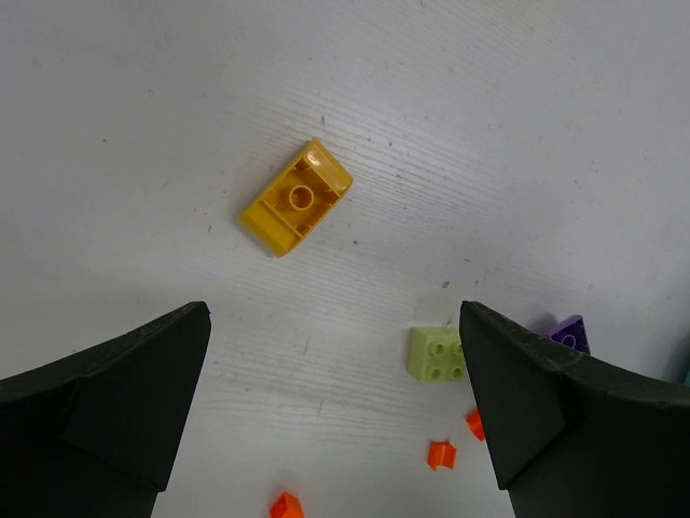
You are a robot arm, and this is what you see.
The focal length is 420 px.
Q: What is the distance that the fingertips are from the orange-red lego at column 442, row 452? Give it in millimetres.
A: 201
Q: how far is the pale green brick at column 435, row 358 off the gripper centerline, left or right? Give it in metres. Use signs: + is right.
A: +0.061
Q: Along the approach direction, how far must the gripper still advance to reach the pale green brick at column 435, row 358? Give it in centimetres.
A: 4.0
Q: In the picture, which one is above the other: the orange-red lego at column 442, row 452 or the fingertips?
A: the fingertips
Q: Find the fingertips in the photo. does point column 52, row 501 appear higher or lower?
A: lower
